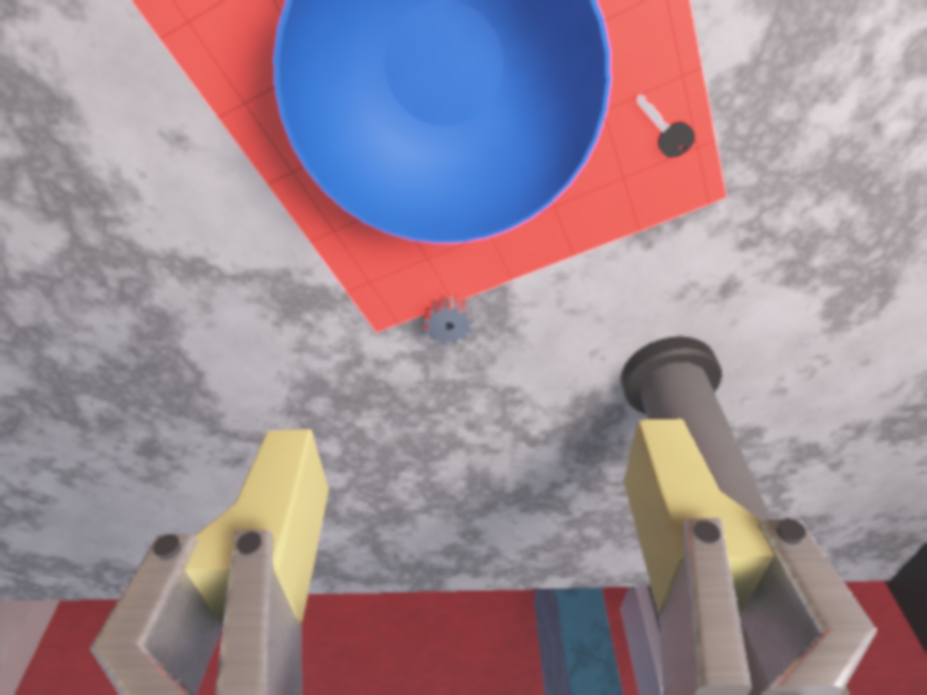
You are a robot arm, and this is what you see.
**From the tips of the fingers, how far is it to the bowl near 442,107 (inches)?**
12.6

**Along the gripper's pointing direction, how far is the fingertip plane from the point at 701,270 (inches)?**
12.9

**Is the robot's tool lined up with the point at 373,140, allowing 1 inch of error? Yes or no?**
no

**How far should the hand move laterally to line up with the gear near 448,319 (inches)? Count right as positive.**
-0.5

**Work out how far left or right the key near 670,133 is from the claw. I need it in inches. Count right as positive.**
5.7

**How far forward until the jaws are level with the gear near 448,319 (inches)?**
12.1

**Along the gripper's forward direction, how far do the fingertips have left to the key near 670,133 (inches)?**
12.7

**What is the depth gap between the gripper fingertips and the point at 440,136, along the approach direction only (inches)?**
12.5

